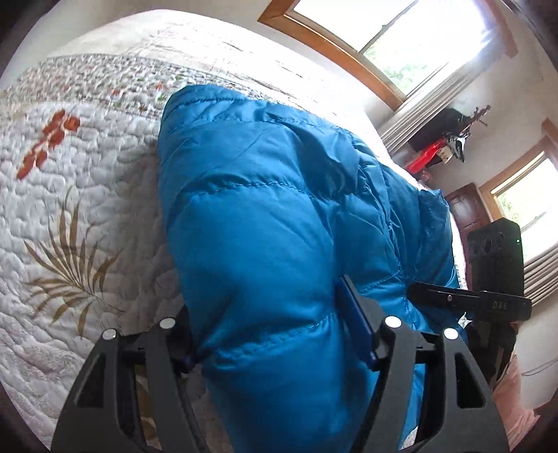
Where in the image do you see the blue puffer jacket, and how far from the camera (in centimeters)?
(279, 244), 8.7 centimeters

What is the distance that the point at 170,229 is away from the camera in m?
0.092

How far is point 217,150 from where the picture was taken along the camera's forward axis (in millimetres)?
99

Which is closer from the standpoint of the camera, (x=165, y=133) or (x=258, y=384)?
(x=258, y=384)

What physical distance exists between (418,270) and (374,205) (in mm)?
71

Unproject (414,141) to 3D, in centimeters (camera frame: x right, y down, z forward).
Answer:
(140.6, -92.1, 180.5)

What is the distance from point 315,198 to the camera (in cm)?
11.4

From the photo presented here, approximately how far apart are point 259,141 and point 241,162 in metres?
0.020

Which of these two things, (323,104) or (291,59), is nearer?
(323,104)

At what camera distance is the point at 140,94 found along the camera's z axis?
18.3cm

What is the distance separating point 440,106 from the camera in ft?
4.318

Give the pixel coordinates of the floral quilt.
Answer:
[70, 209]

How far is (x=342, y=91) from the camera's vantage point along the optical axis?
2.232 ft

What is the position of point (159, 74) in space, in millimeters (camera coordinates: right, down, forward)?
(-178, -228, 217)

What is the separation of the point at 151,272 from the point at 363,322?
134 mm

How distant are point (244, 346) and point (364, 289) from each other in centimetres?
7.3

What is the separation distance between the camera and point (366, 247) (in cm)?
11.3

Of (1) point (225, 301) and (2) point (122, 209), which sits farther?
(2) point (122, 209)

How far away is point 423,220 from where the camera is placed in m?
0.158
